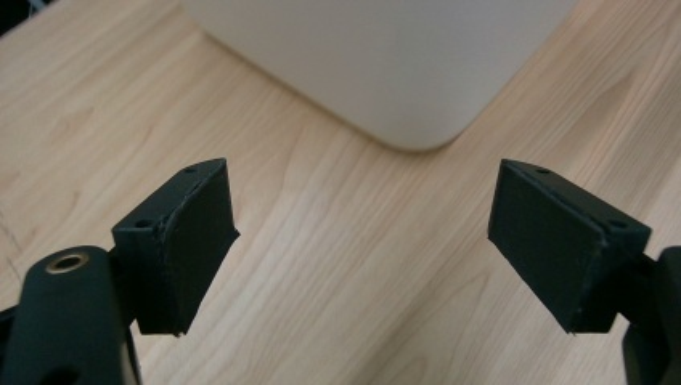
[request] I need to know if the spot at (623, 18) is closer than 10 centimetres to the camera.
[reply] nope
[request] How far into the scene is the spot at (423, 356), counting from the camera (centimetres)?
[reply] 15.4
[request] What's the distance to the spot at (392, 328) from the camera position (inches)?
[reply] 6.4
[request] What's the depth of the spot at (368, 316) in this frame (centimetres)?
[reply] 16.5
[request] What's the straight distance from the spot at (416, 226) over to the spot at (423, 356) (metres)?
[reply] 0.061
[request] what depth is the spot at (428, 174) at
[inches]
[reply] 7.6
